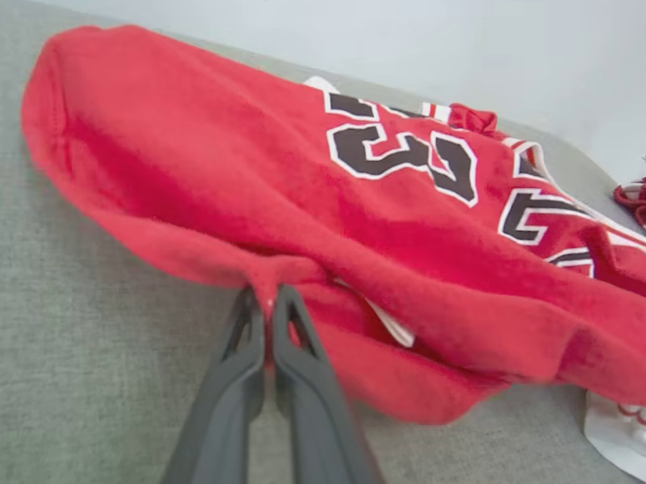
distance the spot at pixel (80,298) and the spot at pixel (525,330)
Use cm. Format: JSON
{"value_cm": 14.8}
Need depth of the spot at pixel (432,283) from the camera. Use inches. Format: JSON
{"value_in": 5.4}
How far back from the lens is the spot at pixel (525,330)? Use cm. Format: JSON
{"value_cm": 14.7}
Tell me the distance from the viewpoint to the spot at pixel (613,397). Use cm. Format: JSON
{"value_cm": 17.0}
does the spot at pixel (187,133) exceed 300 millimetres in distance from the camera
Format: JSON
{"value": false}
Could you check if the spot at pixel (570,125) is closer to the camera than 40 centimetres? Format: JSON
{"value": false}
